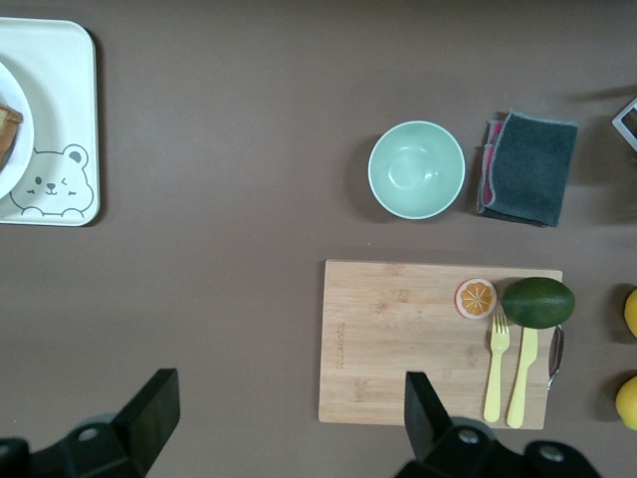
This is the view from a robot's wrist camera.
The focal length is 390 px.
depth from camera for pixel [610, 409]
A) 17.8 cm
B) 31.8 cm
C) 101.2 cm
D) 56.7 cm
D) 56.7 cm
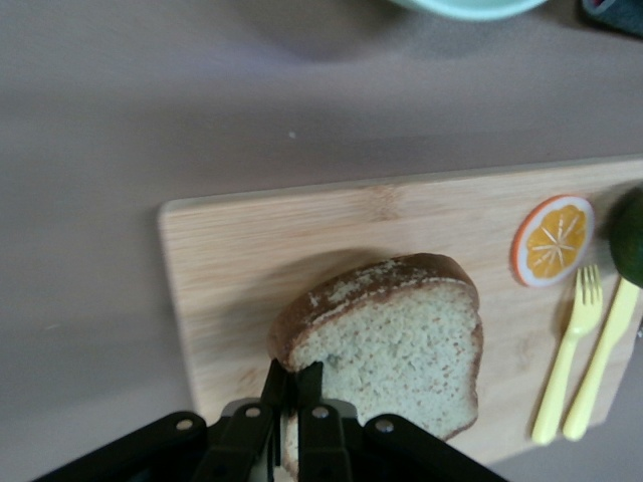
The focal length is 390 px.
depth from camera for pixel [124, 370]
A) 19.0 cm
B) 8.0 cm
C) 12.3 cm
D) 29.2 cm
A) 19.0 cm
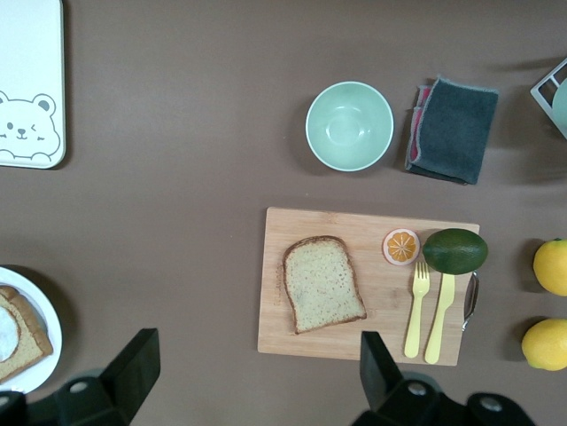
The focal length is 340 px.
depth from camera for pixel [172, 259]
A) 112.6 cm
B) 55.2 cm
B) 55.2 cm
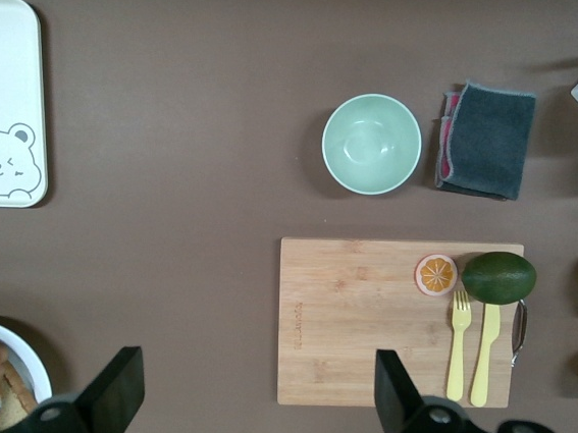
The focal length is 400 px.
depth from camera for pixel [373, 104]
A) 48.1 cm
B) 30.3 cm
A) 48.1 cm
